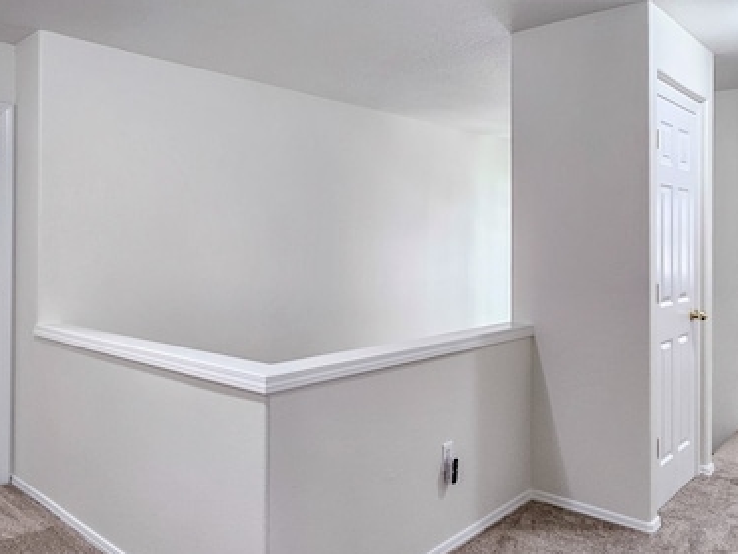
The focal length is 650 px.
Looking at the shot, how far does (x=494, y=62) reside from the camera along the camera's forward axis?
12.4 feet

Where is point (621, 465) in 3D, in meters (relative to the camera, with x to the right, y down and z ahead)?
(1.10, 0.81, 2.99)

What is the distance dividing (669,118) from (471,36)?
104cm

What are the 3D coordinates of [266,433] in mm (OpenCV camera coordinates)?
(-306, 458, 1963)

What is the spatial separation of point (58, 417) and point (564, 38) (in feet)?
9.70

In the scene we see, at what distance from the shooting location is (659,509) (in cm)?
312

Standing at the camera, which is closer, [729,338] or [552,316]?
[552,316]

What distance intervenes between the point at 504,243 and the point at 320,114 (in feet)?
9.88

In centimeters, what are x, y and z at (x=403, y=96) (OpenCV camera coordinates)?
(25, -133, 465)

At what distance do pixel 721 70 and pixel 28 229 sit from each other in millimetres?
4062

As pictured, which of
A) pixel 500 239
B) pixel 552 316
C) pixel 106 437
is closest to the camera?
pixel 106 437

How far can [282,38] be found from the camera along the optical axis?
324 cm

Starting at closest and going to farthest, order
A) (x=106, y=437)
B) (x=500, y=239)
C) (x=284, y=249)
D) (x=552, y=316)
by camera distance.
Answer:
(x=106, y=437) → (x=552, y=316) → (x=284, y=249) → (x=500, y=239)

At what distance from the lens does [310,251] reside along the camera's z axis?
15.3 ft

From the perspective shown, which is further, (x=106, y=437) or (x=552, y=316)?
(x=552, y=316)

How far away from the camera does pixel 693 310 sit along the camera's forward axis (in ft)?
11.4

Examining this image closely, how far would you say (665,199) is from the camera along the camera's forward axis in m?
3.09

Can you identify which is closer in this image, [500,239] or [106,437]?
[106,437]

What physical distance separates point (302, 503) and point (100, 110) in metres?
2.31

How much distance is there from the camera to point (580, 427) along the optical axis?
311cm

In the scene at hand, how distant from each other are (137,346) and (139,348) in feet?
0.10

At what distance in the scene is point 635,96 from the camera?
2.82 metres

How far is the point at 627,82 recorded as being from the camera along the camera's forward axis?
2844mm
